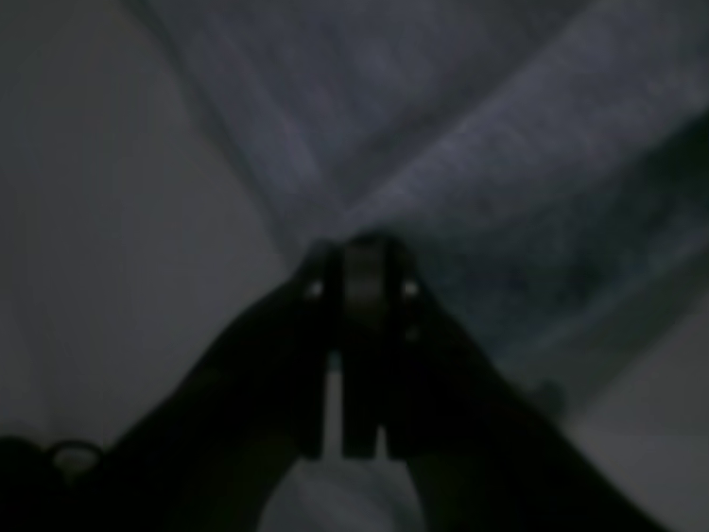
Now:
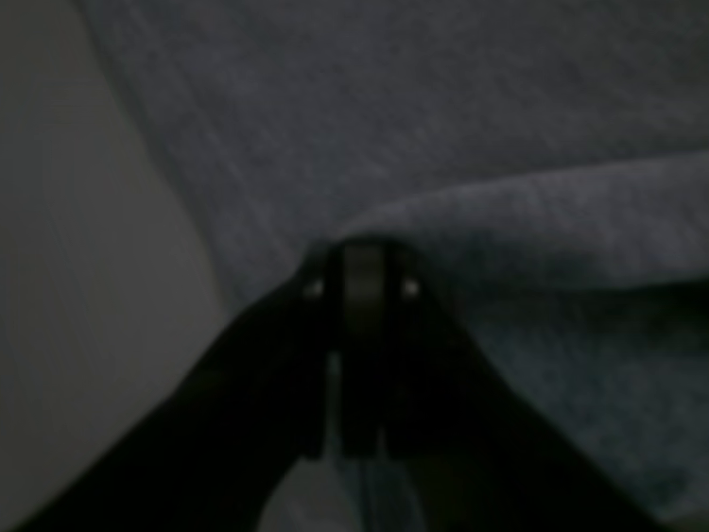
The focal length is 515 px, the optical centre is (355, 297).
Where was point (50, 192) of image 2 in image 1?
[41, 57]
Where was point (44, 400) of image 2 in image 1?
[45, 245]
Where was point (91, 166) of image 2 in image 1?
[76, 26]
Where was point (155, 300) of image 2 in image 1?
[137, 135]
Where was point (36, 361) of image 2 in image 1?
[36, 212]
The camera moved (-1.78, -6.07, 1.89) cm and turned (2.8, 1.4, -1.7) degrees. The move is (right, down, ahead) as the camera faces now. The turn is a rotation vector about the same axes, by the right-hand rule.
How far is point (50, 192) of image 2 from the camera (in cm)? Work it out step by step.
In image 1: (41, 57)
Lens distortion: small
Corrected for the turn = (41, 57) rotated by (-2.8, -1.4, 1.7) degrees = (37, 74)
Disparity in y = 74 - 192 = -118 px
Pixels from centre = 74 - 297 = -223 px
Depth = (focal length * move down - pixels from centre * move ahead) / disparity = (515 * (-6.07) - (-223) * 1.89) / (-118) = (-3126.05 - (-421.47)) / (-118) = -2704.58 / (-118) = 22.9 cm
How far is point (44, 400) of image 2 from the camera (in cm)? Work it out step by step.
In image 1: (45, 245)
Lens distortion: small
Corrected for the turn = (45, 245) rotated by (-2.8, -1.4, 1.7) degrees = (30, 260)
Disparity in y = 260 - 400 = -140 px
Pixels from centre = 260 - 297 = -37 px
Depth = (focal length * move down - pixels from centre * move ahead) / disparity = (515 * (-6.07) - (-37) * 1.89) / (-140) = (-3126.05 - (-69.93)) / (-140) = -3056.12 / (-140) = 21.8 cm
